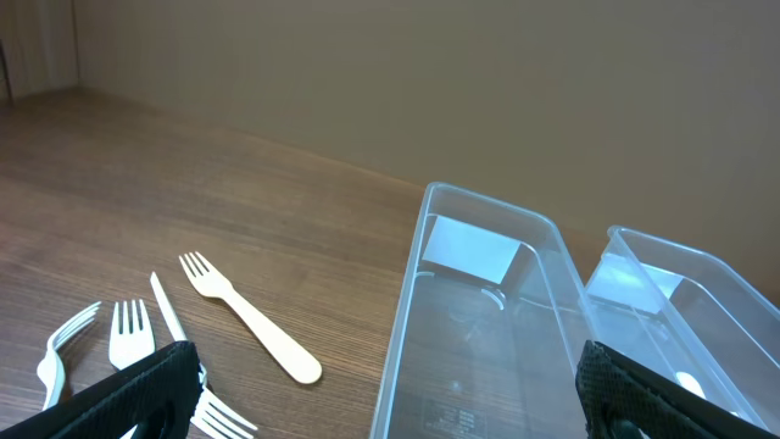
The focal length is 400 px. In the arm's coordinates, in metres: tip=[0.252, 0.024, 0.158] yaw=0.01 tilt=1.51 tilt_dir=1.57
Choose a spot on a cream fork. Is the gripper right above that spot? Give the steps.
Cream fork: at (210, 282)
Where the gripper would land: below the picture
Offset right in the picture ≈ -0.112 m
Offset up in the picture ≈ 0.196 m
Picture right, in the arm's axes = (cos(yaw), sin(yaw)) = (cos(0.01), sin(0.01)) = (1.000, 0.010)
Picture up, in the arm's axes = (-sin(yaw), cos(yaw)) = (-0.010, 1.000)
Move = offset right * picture right + offset up * picture up = -0.112 * (1.000, 0.010) + 0.196 * (-0.010, 1.000) = (-0.114, 0.195) m
New position = tip + move = (0.252, 0.024) + (-0.114, 0.195) = (0.138, 0.219) m
Distance to move = sqrt((-0.114)^2 + 0.195^2) = 0.226 m
Lined up (within 0.02 m)? 0.226 >= 0.02, so no
